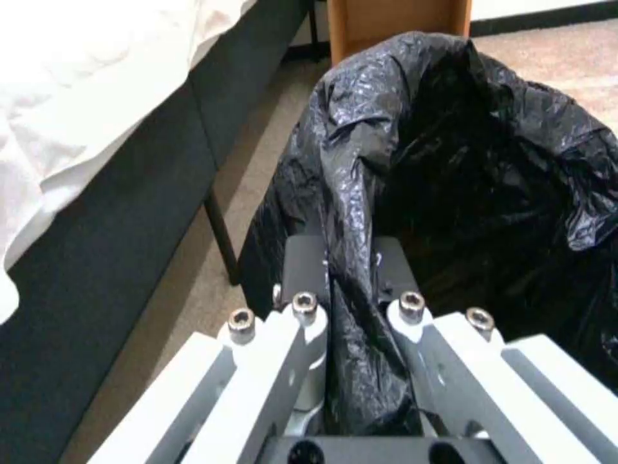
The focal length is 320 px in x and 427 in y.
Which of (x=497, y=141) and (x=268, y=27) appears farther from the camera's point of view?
(x=268, y=27)

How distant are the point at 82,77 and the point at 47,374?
0.577 ft

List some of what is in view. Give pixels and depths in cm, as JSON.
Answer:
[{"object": "black liner", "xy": [489, 168], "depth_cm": 17.9}]

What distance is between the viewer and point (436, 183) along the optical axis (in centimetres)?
18.2

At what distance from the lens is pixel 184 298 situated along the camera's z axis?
0.605 m

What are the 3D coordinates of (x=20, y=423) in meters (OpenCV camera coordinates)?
(-0.212, 0.106, 0.231)

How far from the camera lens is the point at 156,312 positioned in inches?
23.06

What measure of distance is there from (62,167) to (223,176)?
652 millimetres

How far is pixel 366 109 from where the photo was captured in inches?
4.43

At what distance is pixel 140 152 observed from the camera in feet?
1.119

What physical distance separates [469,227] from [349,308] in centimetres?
13.4

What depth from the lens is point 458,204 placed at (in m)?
0.191

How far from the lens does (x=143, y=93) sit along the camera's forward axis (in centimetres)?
28.6

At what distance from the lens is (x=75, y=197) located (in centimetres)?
26.8

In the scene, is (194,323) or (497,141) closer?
(497,141)

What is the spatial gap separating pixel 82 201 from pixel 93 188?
0.047 feet

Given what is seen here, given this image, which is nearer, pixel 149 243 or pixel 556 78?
pixel 149 243

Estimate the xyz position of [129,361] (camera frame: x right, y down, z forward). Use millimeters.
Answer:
(-300, 163, 527)
